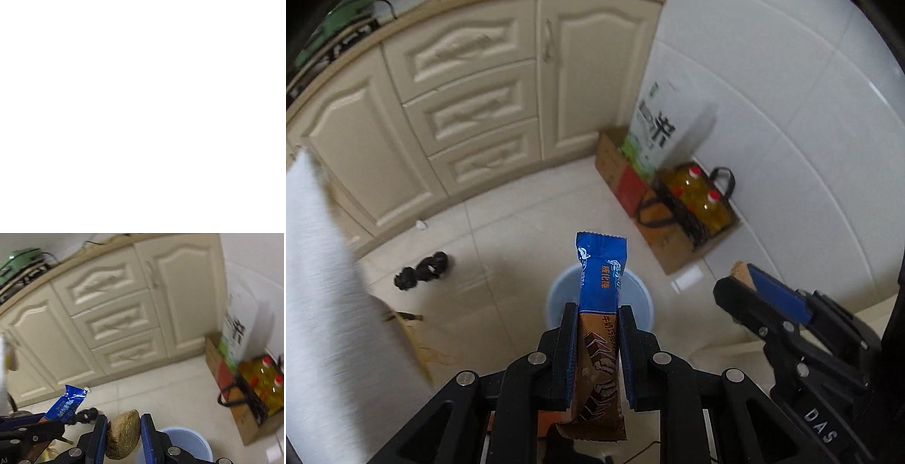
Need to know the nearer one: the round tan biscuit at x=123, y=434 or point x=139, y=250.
round tan biscuit at x=123, y=434
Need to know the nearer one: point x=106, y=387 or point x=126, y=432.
point x=126, y=432
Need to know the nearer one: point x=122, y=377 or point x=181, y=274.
point x=181, y=274
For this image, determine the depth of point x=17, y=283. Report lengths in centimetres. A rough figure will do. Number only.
76
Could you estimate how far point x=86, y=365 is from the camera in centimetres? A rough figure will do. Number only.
97
